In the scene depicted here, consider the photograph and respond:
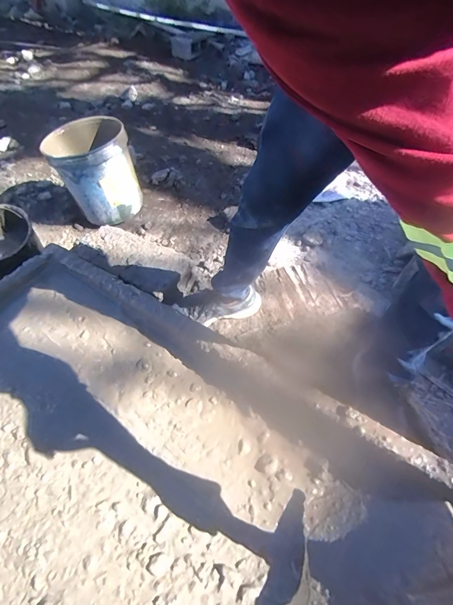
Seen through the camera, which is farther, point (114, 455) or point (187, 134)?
point (187, 134)

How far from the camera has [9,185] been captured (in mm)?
1779

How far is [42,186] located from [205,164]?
33.41 inches

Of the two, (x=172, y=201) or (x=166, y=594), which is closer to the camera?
(x=166, y=594)

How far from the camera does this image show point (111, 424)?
0.81 meters

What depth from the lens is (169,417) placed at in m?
0.81

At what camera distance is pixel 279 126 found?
591 millimetres

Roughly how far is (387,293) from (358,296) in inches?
3.85

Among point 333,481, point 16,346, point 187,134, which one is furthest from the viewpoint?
point 187,134

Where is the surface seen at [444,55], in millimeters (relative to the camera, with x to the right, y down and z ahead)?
(110, -125, 173)

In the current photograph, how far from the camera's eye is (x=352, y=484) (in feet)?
2.34

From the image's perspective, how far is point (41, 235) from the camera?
59.18 inches

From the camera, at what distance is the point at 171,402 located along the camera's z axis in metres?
0.83

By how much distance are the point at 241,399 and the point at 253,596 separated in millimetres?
362

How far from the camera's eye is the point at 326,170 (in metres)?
0.61

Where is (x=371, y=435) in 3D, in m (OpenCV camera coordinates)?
(0.285, 0.261, 0.672)

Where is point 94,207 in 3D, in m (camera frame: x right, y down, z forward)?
(-0.545, -0.392, 1.416)

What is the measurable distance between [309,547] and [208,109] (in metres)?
2.62

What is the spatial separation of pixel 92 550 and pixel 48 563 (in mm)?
80

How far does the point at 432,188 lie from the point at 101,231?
1233mm

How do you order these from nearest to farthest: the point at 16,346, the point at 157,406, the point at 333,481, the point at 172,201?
the point at 333,481
the point at 157,406
the point at 16,346
the point at 172,201

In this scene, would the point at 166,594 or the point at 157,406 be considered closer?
the point at 166,594

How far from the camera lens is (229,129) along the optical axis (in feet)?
7.34
